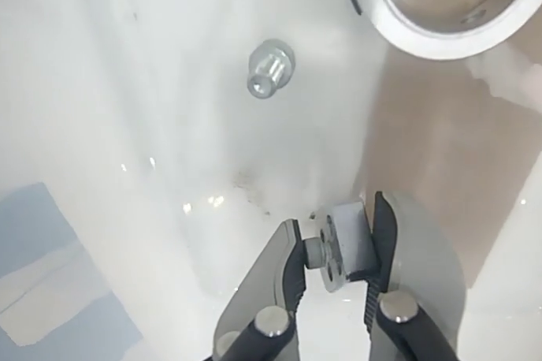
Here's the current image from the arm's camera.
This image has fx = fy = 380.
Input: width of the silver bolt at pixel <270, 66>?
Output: 1.4 cm
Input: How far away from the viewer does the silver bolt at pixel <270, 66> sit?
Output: 11.3 cm
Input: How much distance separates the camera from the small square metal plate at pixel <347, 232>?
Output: 11.8 cm
